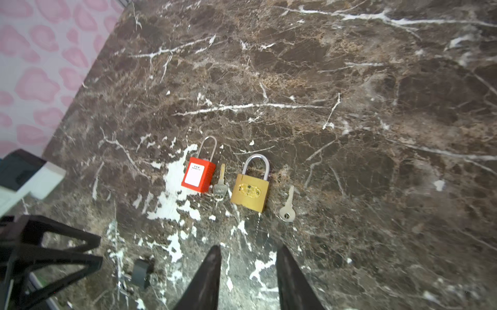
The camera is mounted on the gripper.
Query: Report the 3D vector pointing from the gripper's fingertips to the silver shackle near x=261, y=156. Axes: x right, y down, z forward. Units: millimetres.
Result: (21, -49, 152)
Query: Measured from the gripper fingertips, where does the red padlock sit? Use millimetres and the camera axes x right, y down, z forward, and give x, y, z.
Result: (-73, -17, 167)
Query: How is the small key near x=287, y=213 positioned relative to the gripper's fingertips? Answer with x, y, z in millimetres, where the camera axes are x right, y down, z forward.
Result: (52, 19, 127)
